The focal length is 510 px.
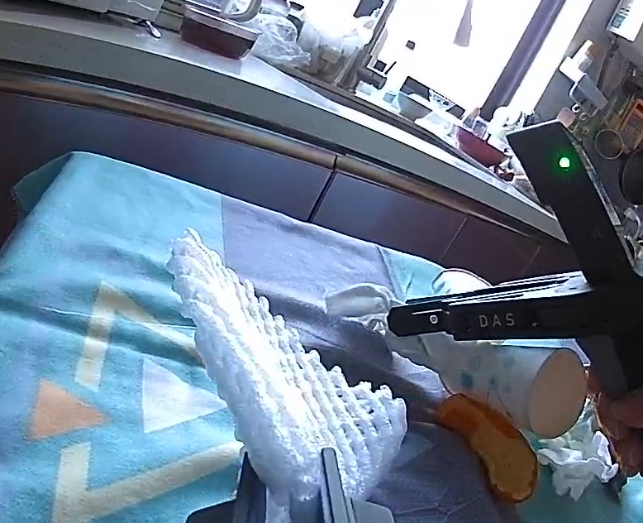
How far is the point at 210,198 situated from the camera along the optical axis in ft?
1.385

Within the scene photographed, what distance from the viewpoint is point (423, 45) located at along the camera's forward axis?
1.348 m

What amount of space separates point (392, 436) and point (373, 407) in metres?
0.011

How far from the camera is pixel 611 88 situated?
182.8 centimetres

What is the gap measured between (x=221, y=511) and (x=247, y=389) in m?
0.032

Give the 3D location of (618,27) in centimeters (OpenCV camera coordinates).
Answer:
(117.9, -97.0, 161.9)

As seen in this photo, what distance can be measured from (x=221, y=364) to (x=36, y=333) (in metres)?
0.127

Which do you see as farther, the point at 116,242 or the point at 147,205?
the point at 147,205

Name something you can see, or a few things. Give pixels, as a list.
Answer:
- white foam net (283, 380)

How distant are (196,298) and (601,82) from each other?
2158 millimetres

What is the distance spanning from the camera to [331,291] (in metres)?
0.381

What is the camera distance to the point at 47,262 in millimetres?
243

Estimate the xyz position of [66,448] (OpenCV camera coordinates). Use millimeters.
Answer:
(-93, 66, 159)

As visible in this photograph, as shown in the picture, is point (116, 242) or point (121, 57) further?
point (121, 57)

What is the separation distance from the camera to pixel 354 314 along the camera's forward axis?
342mm

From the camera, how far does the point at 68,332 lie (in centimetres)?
21.1

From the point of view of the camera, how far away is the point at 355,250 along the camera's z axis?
0.472 meters

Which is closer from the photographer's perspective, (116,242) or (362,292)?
(116,242)
